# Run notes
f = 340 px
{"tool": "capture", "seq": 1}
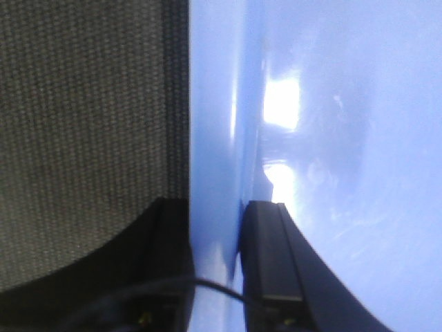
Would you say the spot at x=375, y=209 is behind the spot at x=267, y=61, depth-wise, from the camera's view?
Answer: yes
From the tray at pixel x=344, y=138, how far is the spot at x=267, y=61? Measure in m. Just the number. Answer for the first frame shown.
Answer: 0.045
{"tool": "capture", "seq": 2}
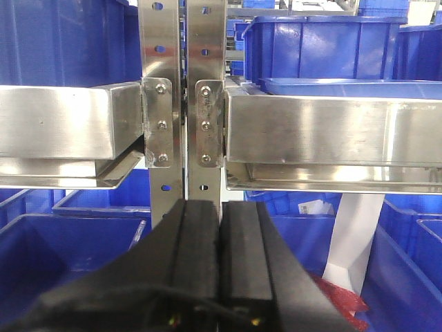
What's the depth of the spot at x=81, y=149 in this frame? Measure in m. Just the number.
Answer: 0.309
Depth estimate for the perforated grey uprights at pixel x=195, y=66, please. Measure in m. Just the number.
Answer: 0.405
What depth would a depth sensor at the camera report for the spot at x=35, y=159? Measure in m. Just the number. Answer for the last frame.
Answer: 0.324
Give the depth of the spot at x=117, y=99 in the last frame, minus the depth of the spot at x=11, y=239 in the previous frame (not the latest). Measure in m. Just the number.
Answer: 0.167
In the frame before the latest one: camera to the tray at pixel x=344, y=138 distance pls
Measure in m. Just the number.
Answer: 0.138
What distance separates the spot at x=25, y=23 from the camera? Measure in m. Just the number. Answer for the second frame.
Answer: 0.404
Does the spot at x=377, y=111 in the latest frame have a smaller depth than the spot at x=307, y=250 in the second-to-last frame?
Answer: no
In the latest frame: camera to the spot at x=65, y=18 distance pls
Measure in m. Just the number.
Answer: 0.466
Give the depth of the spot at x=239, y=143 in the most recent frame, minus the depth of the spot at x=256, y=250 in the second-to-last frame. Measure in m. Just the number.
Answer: 0.249
